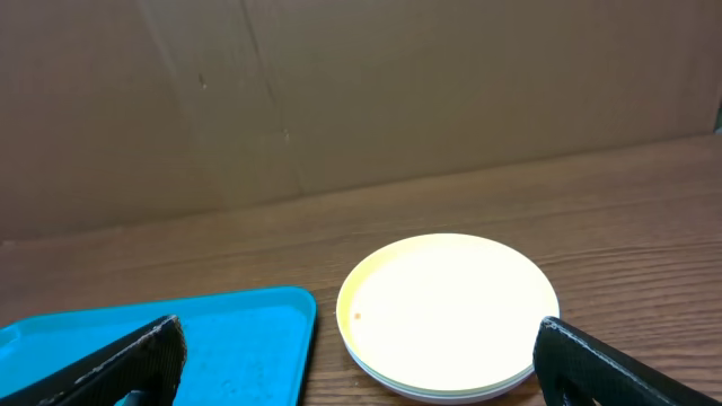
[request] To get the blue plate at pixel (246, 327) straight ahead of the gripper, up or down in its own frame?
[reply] Move the gripper down.
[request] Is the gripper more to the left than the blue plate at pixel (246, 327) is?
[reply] No.
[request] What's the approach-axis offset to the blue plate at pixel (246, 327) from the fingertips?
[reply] 21.4cm ahead.
